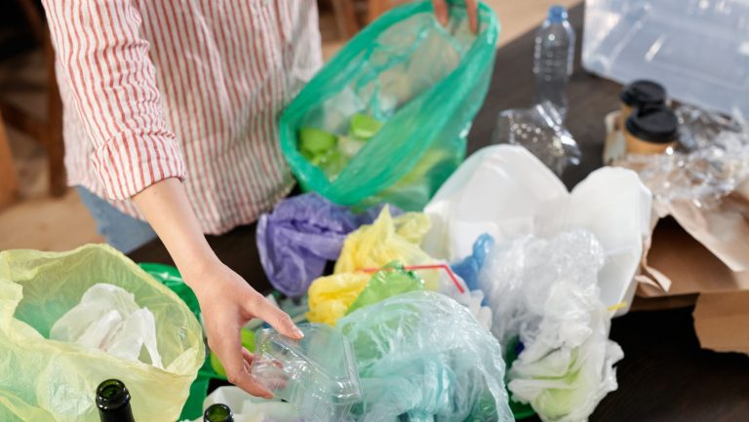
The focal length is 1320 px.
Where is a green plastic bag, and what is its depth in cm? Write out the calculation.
Location: (387, 286)
Edges: (346, 311), (415, 273)
Span in the image = sqrt((415 - 346)^2 + (311 - 273)^2) = 79 px
Real span ≈ 10.8 cm
Distance from the camera = focal length * real span / span in the image = 1320 * 10.8 / 79 = 180.5 cm
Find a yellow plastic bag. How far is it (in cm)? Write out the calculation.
Location: (385, 243)
Edges: (335, 263), (428, 229)
Span in the image = sqrt((428 - 335)^2 + (263 - 229)^2) = 99 px
Real span ≈ 14.5 cm
Distance from the camera = focal length * real span / span in the image = 1320 * 14.5 / 99 = 193.3 cm
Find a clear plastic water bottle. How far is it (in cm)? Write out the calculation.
Location: (554, 58)
Edges: (556, 6), (562, 118)
Span in the image = sqrt((562 - 556)^2 + (118 - 6)^2) = 112 px
Real span ≈ 21.5 cm
Distance from the camera = focal length * real span / span in the image = 1320 * 21.5 / 112 = 253.4 cm
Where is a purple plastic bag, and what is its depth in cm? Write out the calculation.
Location: (304, 239)
Edges: (265, 271), (380, 206)
Span in the image = sqrt((380 - 265)^2 + (271 - 206)^2) = 132 px
Real span ≈ 20.1 cm
Distance from the camera = focal length * real span / span in the image = 1320 * 20.1 / 132 = 201.0 cm
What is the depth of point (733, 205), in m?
2.08
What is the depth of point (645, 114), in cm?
224.5
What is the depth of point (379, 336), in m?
1.72
